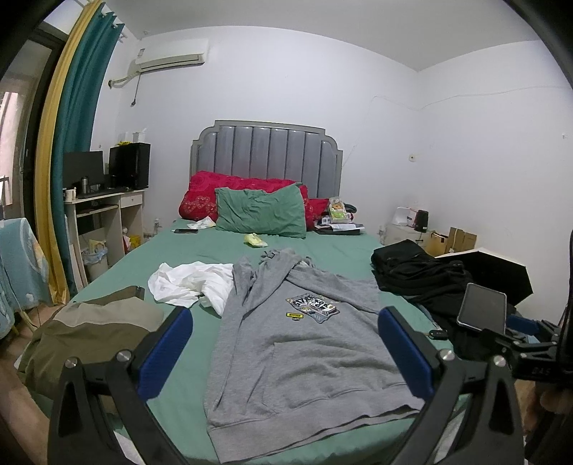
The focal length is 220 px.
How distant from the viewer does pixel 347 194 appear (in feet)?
7.650

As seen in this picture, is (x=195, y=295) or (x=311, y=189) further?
(x=311, y=189)

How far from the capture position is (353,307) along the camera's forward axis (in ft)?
2.245

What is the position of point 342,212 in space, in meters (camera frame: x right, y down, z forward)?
(0.457, -0.260, 1.722)

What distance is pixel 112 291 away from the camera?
1.913ft

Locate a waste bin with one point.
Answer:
(95, 259)

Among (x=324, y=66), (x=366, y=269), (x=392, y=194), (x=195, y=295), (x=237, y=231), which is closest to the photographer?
(x=195, y=295)

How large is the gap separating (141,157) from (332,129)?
1957mm

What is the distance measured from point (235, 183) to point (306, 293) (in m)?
1.296

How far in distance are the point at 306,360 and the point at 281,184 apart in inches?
61.13

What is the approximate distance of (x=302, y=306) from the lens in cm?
68.5

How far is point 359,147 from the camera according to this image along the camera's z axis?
7.160 feet

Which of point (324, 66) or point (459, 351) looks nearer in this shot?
point (459, 351)

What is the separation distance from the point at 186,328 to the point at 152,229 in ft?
8.034

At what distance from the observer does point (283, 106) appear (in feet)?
6.374

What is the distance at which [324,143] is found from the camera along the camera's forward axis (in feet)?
6.739

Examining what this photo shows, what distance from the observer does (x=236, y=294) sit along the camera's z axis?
2.101ft

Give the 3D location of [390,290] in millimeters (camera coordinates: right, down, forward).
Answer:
(414, 181, 782)
